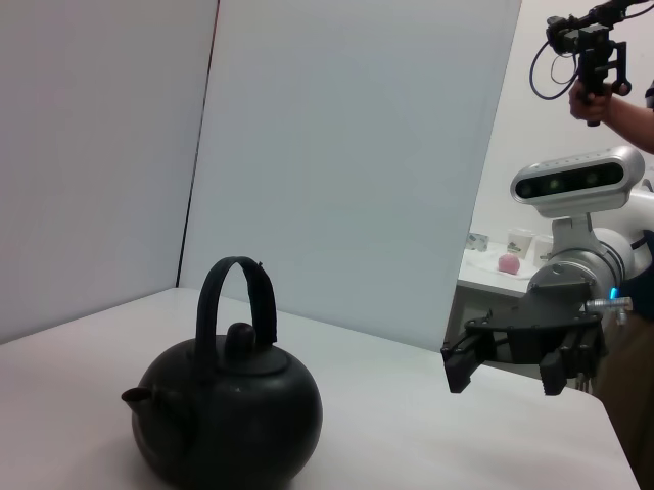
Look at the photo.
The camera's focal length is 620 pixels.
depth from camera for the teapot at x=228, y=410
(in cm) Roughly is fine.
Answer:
~39 cm
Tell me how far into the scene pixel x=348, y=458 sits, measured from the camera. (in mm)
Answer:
~505 mm
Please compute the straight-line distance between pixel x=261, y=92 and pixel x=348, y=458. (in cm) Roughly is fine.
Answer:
~54 cm
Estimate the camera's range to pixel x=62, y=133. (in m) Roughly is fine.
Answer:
~0.62 m
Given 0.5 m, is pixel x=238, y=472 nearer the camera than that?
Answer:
yes
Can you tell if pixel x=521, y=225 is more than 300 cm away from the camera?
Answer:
no
